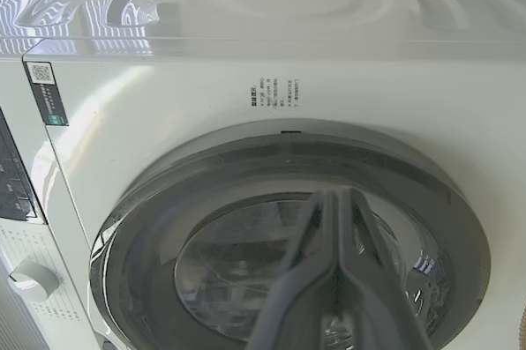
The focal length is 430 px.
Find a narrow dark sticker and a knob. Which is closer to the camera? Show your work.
Narrow dark sticker: at (39, 70), depth: about 36.7 cm
Knob: at (35, 282), depth: about 49.6 cm
Compare the depths: 36.7 < 49.6
Closer: narrow dark sticker
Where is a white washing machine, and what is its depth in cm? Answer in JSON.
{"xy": [157, 97], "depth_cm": 38.1}
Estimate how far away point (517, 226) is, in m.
0.50
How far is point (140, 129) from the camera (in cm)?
39.6
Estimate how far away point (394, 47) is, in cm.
39.6
